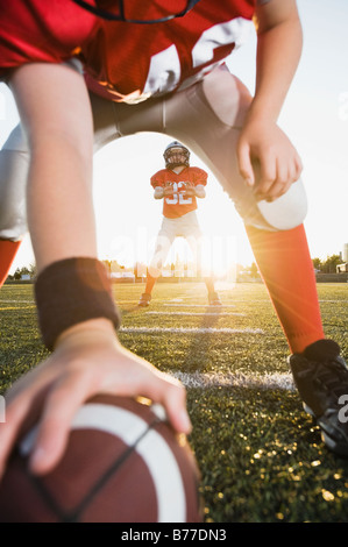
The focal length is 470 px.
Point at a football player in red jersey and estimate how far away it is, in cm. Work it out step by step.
Position in the image: (178, 214)
Edge pixels: (148, 305), (179, 142)
Apparent size = √((179 - 148)² + (305 - 142)²) = 166 px
True size ≈ 140.9 cm
Distance = focal length × true size / apparent size = 470 × 140.9 / 166 = 398.9 cm
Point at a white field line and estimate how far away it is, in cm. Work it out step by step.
Position in the image: (189, 331)
Edge pixels: (119, 329), (263, 331)
Apparent size = √((263 - 119)² + (331 - 329)²) = 144 px
True size ≈ 65.5 cm
Distance = focal length × true size / apparent size = 470 × 65.5 / 144 = 213.8 cm
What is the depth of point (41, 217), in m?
0.550
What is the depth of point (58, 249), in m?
0.538
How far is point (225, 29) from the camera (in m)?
0.797
